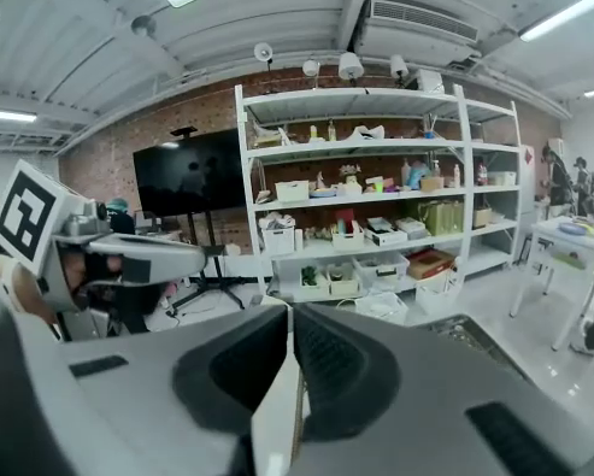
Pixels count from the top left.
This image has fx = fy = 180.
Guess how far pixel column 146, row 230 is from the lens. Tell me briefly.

About 1.80 m from the camera.

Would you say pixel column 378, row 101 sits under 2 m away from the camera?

yes

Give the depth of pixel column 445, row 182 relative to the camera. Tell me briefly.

Approximately 1.44 m.

